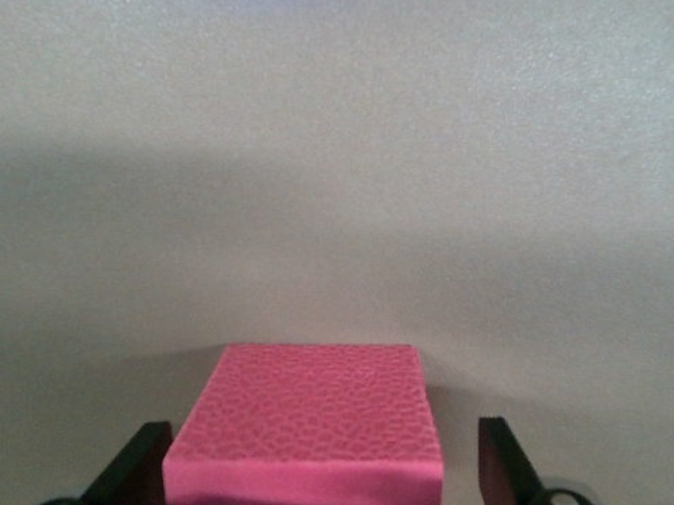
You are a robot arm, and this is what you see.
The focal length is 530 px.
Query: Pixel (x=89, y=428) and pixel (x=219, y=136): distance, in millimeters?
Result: about 105 millimeters
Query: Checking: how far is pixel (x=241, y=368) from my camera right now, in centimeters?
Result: about 15.4 centimeters
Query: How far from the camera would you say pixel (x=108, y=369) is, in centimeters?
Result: about 17.2 centimeters
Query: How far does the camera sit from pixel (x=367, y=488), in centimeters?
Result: about 11.3 centimeters
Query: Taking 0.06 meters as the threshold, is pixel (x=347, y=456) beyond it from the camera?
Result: yes
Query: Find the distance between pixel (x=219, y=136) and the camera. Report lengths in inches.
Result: about 6.1 inches
